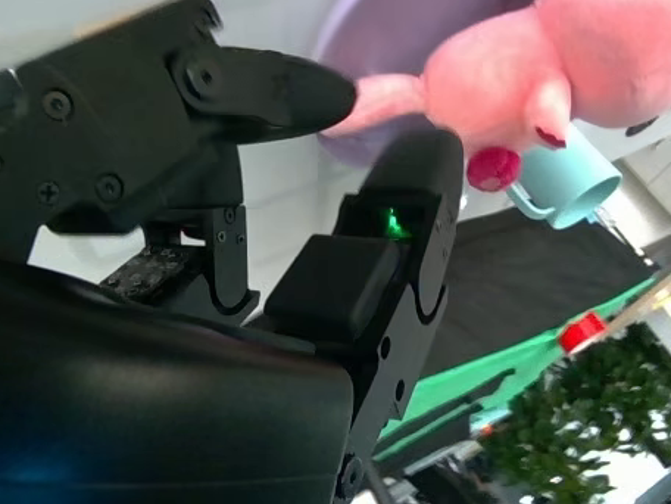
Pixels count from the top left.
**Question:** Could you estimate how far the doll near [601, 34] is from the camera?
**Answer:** About 0.283 m.

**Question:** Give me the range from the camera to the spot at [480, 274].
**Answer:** About 1.040 m.

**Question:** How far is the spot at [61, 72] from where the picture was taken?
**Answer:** About 0.073 m.

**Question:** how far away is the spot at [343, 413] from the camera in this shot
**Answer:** About 0.087 m.

